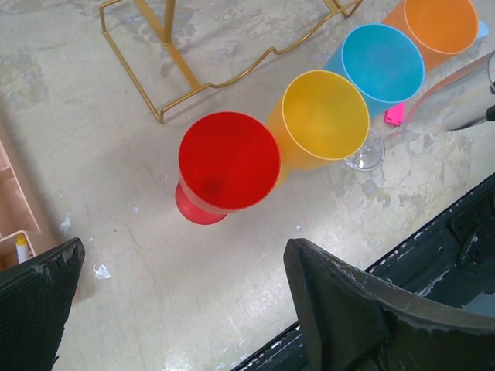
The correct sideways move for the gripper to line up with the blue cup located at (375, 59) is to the right.
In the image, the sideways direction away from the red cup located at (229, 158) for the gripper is left.
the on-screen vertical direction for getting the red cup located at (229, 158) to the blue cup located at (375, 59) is up
